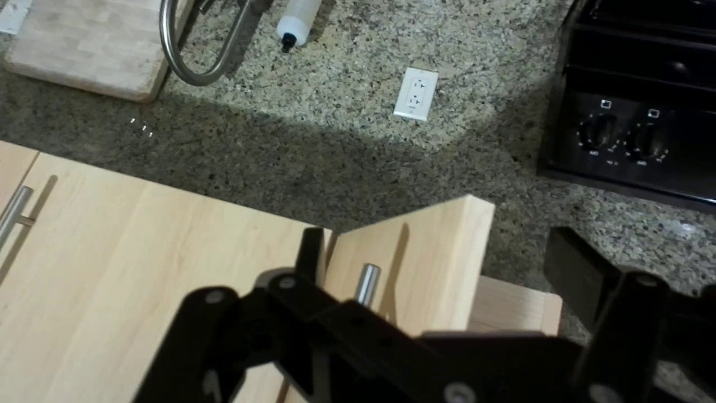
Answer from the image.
Input: A bar sliding in from the right side of the image would reach which one last, the curved metal faucet or the white wall outlet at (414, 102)? Format: JSON
Output: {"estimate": "the curved metal faucet"}
Input: Tallying items from right to left across the image, does the curved metal faucet get tallied before the handle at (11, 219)? Format: JSON
Output: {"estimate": "yes"}
